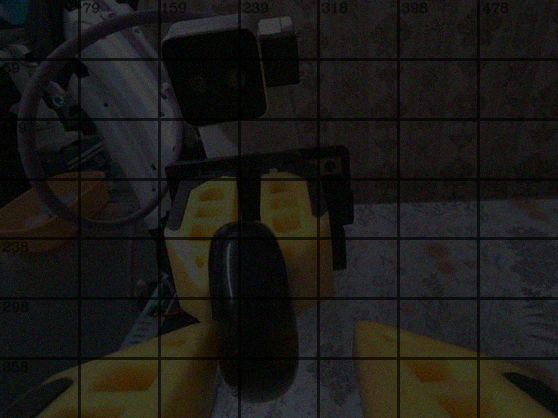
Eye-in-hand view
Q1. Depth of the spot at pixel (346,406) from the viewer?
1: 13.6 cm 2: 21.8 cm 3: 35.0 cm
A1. 3

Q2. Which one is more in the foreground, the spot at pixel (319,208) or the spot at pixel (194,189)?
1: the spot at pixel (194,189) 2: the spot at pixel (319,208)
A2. 2

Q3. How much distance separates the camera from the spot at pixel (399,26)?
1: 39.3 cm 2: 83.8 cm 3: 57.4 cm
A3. 3

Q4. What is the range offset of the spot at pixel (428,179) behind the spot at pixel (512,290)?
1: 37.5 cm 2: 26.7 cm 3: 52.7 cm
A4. 2

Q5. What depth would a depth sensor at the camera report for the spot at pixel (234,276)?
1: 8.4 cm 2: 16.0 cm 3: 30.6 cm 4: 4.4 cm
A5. 1

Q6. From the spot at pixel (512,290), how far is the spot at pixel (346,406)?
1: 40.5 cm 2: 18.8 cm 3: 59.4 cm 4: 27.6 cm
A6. 4

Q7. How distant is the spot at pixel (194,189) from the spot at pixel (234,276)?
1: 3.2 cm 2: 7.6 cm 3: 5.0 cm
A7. 2

